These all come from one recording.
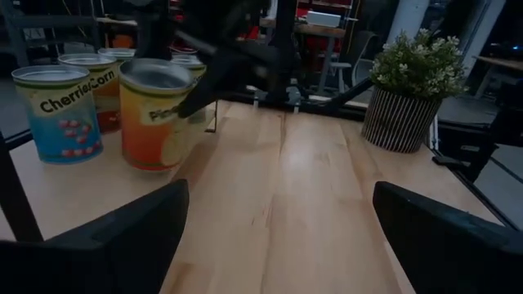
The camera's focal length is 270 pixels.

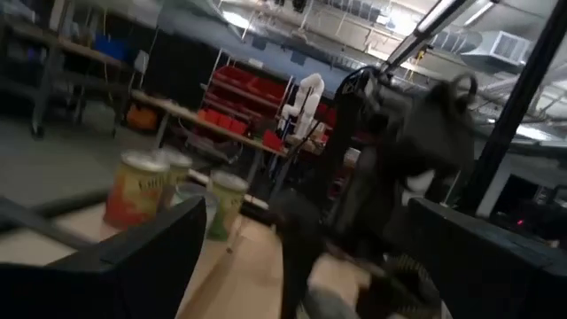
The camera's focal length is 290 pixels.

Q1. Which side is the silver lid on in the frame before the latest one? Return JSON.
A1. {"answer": "left"}

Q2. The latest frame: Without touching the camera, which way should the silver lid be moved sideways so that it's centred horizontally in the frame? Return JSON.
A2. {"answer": "right"}

